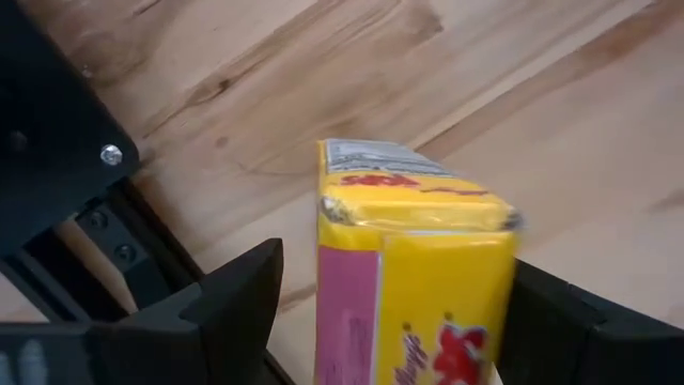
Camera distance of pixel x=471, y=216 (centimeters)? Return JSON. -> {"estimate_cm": 6.6}
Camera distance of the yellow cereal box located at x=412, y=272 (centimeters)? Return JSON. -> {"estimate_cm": 6.6}
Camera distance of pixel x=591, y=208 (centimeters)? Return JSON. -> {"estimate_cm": 19.1}
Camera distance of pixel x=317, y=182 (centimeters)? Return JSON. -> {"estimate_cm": 18.0}
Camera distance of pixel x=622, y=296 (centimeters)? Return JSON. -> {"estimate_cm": 20.7}
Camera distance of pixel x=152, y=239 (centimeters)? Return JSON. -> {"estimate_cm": 17.2}
